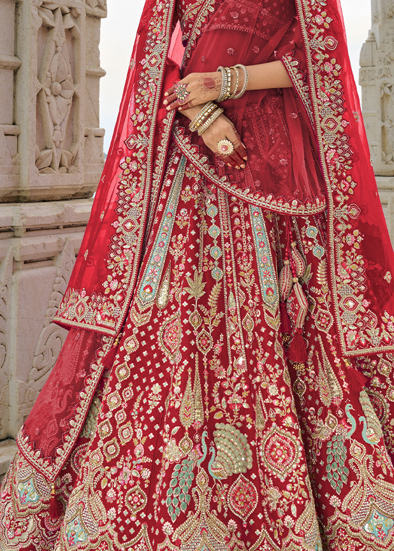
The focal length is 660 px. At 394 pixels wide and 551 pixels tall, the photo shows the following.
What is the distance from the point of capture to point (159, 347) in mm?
1597

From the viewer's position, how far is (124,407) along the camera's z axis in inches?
62.7

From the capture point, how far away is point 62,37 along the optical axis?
211cm

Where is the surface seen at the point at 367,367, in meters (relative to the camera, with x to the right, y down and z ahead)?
(0.43, 0.23, 1.68)

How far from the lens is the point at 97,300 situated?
1698 mm

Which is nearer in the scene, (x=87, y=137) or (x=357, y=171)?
(x=357, y=171)

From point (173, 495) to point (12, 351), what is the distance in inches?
32.0

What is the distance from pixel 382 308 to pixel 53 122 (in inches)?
46.7

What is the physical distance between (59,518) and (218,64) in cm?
123

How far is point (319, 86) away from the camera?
1.65 m

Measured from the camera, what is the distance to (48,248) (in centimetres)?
213

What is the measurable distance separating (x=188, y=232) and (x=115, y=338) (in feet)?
1.05

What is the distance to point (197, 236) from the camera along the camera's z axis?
1.64 metres

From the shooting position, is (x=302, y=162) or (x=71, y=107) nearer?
(x=302, y=162)

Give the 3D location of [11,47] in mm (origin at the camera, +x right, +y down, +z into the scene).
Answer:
(-569, -700, 2021)

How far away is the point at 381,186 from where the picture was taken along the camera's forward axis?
5059 mm

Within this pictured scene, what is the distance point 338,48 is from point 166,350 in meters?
0.87

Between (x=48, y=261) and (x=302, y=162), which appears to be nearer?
(x=302, y=162)

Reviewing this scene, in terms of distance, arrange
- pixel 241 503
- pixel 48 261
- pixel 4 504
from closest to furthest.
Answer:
pixel 241 503
pixel 4 504
pixel 48 261

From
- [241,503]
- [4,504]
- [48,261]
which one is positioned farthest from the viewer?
[48,261]

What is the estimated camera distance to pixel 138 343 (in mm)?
1616

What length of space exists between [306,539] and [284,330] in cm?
47

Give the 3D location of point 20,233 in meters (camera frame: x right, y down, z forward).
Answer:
(-0.54, -0.13, 2.05)
